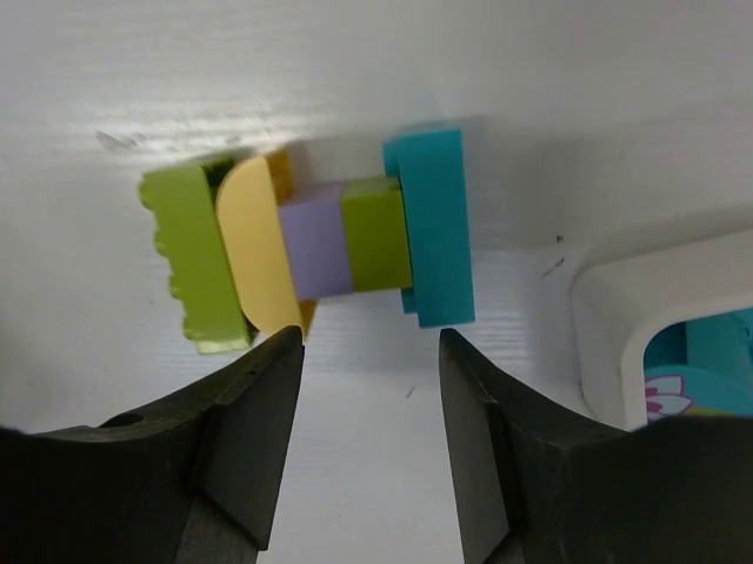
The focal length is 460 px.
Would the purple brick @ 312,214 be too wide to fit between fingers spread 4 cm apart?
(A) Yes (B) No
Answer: B
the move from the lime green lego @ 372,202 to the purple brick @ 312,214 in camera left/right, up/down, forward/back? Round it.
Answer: 2 cm to the left, then 0 cm down, then 0 cm forward
